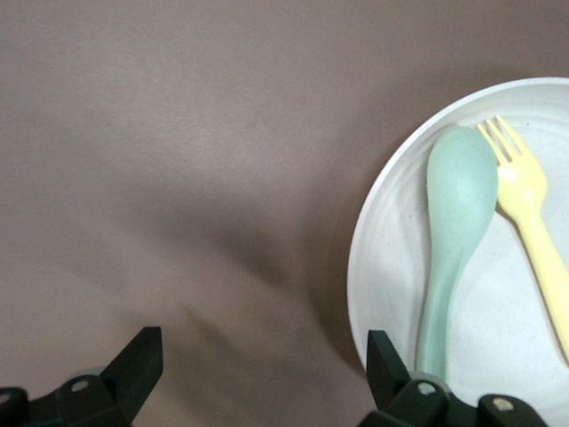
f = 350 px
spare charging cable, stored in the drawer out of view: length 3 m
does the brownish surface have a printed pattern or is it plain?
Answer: plain, no printed pattern
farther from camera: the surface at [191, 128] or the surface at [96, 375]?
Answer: The surface at [191, 128]
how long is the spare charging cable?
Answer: 3 m
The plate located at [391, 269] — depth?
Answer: 0.195 meters
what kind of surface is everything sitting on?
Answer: It's a smooth, plain, brownish-grey surface.
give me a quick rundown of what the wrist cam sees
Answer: A white plate sits on the right side, partly cut off by the frame, with a pale green spoon and a yellow fork lying on it. Two black gripper fingers show along the bottom edge. The rest is a bare brownish surface with some soft shadows.
